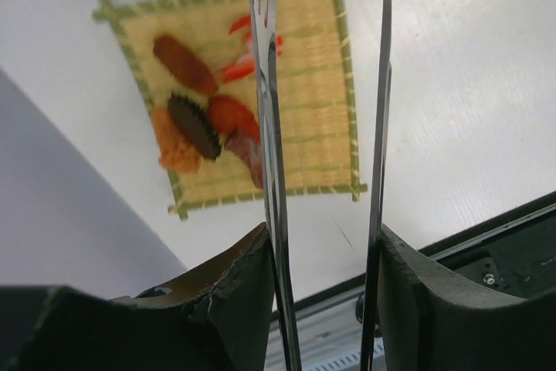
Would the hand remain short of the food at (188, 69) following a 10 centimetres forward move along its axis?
Yes
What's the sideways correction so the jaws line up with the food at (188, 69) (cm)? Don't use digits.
Left by thirteen centimetres
